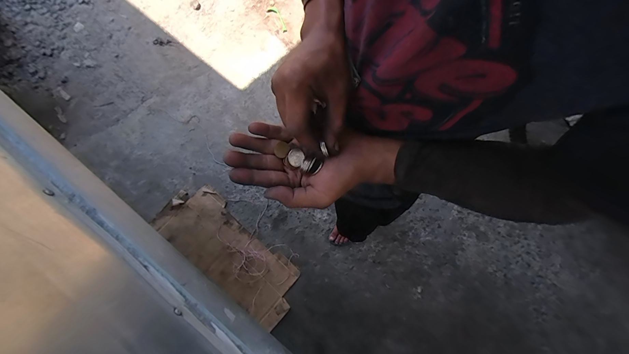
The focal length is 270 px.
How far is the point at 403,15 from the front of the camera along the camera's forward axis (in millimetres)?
217

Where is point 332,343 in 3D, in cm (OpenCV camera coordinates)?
(8.0, 72.8, 118.8)

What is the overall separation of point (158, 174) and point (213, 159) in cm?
29.5

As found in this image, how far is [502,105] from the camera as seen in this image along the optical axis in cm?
21.4

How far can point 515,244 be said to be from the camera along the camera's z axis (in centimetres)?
132.4

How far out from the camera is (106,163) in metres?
1.459

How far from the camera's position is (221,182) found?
1401 millimetres

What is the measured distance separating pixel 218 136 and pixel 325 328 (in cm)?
108.5

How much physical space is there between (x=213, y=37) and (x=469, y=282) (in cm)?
187.9

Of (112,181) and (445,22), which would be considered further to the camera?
(112,181)

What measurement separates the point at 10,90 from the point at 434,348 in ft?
8.468

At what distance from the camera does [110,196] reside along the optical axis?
387mm

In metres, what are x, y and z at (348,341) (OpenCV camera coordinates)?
(0.148, 0.718, 1.186)

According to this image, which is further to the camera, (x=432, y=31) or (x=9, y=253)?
(x=9, y=253)

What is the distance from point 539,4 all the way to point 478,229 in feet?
4.683

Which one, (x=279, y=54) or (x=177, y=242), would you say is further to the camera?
(x=279, y=54)

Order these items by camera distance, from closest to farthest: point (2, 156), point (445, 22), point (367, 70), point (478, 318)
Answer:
point (445, 22), point (367, 70), point (2, 156), point (478, 318)

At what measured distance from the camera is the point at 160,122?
4.886ft

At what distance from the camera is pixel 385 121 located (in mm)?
322

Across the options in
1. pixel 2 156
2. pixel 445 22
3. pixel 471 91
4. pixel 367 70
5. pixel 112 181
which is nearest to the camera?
pixel 445 22

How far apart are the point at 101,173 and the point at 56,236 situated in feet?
4.722

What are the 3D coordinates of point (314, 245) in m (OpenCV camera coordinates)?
(-0.001, 0.329, 1.300)

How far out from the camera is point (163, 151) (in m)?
1.428
